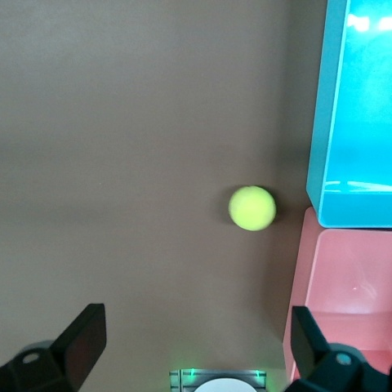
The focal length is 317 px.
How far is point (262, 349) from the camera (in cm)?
61.1
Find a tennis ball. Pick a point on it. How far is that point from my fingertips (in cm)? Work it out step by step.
Where the fingertips would meet: at (201, 312), depth ≈ 16.4 cm
Tennis ball: at (251, 208), depth ≈ 45.6 cm
Forward = object depth − fingertip depth = 45.6 − 16.4 = 29.2 cm
Right of the fingertips ≈ 5.3 cm
Down from the fingertips ≈ -4.3 cm
Distance = √(forward² + right² + down²) = √(29.2² + 5.3² + (-4.3)²) = 30.0 cm
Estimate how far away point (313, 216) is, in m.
0.459
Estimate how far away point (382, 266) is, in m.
0.543
